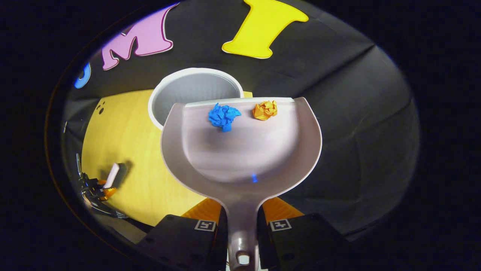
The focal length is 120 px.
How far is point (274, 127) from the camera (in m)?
0.170
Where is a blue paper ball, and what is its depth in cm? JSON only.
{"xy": [223, 116], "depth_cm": 16.5}
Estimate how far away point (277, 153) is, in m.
0.162
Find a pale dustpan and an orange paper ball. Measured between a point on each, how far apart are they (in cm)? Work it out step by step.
Pale dustpan: at (244, 158), depth: about 16.2 cm
Orange paper ball: at (265, 109), depth: about 16.3 cm
Gap in the image plane: about 8.2 cm
Depth gap = 16.3 - 16.2 = 0.1 cm
Distance = sqrt(gap in the image plane^2 + depth gap^2) = sqrt(8.2^2 + 0.1^2) = 8.2 cm
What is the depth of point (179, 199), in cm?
25.4
